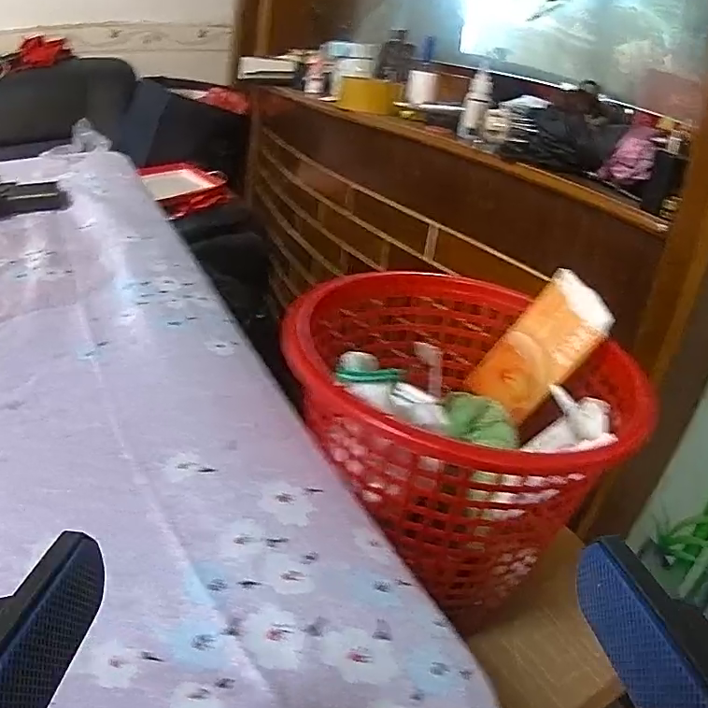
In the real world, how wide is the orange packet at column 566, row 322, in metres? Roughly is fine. 0.05m
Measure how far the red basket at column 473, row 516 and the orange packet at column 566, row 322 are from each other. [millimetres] 147mm
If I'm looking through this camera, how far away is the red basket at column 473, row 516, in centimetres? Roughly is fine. 26cm
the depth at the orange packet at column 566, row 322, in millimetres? 336mm
